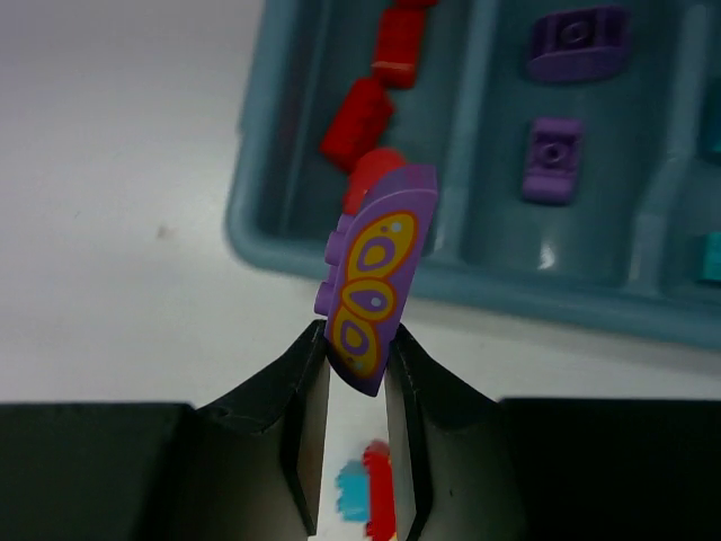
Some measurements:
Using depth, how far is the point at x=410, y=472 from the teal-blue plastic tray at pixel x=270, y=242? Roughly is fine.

20 centimetres.

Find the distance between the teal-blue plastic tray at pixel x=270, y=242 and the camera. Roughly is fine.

27 centimetres.

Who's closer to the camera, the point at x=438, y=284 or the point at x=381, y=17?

The point at x=438, y=284.

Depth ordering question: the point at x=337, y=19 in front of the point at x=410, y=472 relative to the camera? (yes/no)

No.

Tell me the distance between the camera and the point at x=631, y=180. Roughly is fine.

28 centimetres.

